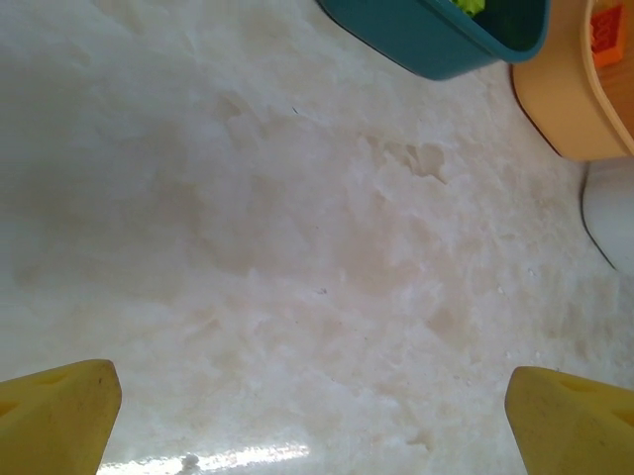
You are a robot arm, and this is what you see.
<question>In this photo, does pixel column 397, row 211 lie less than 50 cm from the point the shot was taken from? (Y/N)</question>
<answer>Y</answer>
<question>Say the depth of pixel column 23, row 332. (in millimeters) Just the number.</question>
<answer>146</answer>
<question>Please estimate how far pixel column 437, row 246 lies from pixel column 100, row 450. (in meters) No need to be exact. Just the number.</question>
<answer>0.24</answer>
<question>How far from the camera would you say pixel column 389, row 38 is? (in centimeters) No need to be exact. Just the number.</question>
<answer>23</answer>
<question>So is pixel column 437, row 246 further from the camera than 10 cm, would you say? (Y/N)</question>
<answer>Y</answer>
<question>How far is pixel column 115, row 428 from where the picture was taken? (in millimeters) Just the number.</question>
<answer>161</answer>
